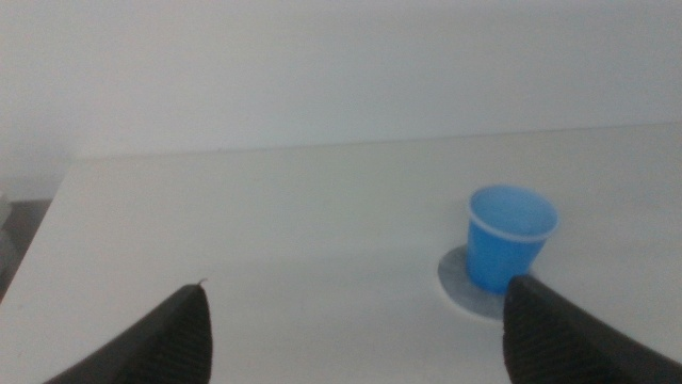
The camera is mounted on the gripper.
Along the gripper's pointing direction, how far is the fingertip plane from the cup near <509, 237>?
8.5 in.
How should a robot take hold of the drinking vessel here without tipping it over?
Close the fingers gently around its sides and lift it straight up, keeping it level.
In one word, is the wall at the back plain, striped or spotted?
Plain
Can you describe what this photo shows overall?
A blue cup stands on a flat, round grey disc on a pale, mostly empty table. Behind the table is a plain light wall, and two dark gripper fingers reach in from the bottom of the view. The picture is slightly blurry and dimly lit.
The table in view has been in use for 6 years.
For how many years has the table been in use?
The table has been in use for 6 years.
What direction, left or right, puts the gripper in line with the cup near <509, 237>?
Right.
